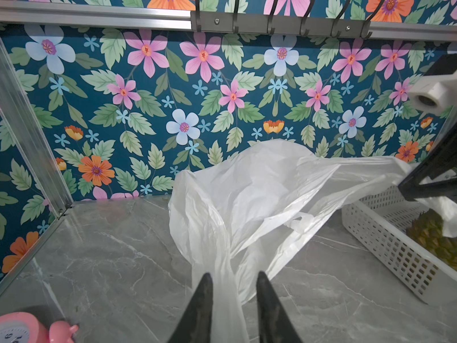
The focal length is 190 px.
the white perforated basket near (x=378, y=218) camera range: 33.6 cm.
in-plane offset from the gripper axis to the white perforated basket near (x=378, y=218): 24.9 cm to the right, then 13.2 cm down.
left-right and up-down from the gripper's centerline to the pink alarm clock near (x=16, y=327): 28.7 cm to the left, then 19.3 cm down.
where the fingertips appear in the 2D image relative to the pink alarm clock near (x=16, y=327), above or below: Above.
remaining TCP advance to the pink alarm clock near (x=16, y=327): 7.3 cm.
